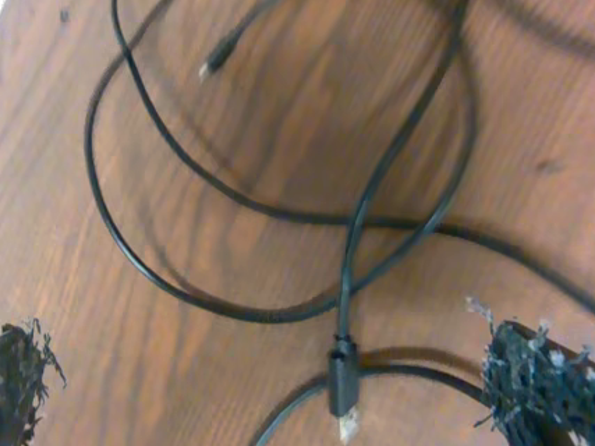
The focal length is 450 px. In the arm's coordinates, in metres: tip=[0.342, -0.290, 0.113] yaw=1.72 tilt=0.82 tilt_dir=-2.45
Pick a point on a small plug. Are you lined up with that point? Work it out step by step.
Small plug: at (344, 353)
Where the gripper would land if it went straight down: (384, 344)
Offset right in the image: about -0.017 m
Offset up in the image: about -0.004 m
Image right, in the arm's axes = (cos(yaw), sin(yaw)) = (cos(1.72), sin(1.72)) = (-0.149, 0.989)
Image up, in the arm's axes = (-sin(yaw), cos(yaw)) = (-0.989, -0.149)
Move = offset right * image right + offset up * image up = -0.017 * (-0.149, 0.989) + (-0.004) * (-0.989, -0.149) = (0.006, -0.016) m
New position = tip + move = (0.342, -0.290) + (0.006, -0.016) = (0.348, -0.306) m
Length of the move = sqrt(0.006^2 + (-0.016)^2) = 0.017 m
Lined up (within 0.02 m)? 0.017 < 0.02, so yes
